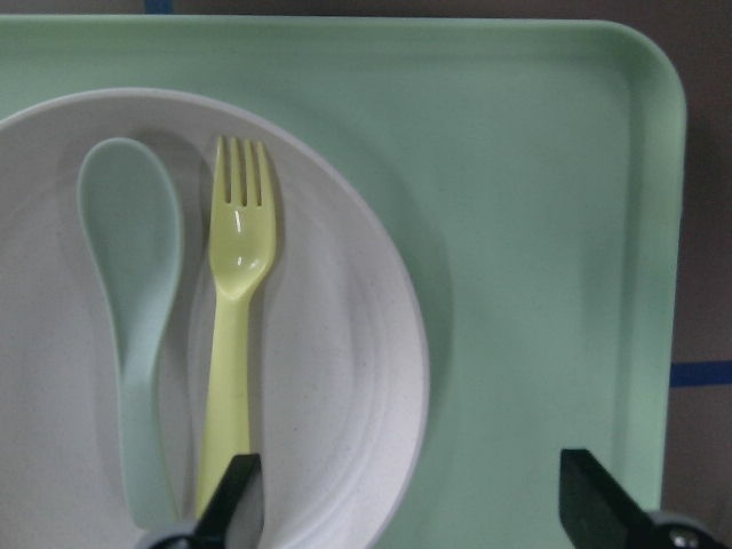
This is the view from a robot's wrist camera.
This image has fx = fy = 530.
Query: What lateral and vertical jog brings the TCP onto the line toward the plate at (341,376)?
Result: left: 0.9 inches, up: 0.5 inches
Query: What's the along-axis gap between the gripper tips and the plate?
Result: 1.9 inches
